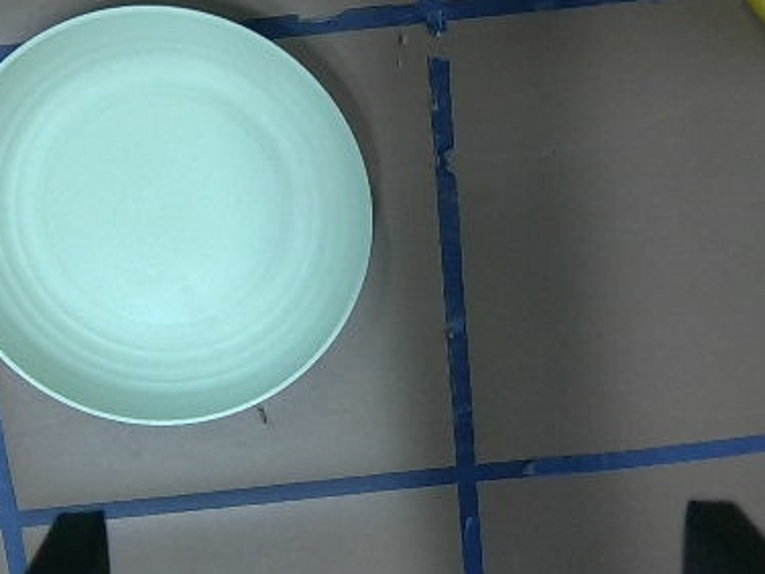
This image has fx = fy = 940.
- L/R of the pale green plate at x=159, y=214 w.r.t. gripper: Left
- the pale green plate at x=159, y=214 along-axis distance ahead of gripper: 29.9 centimetres
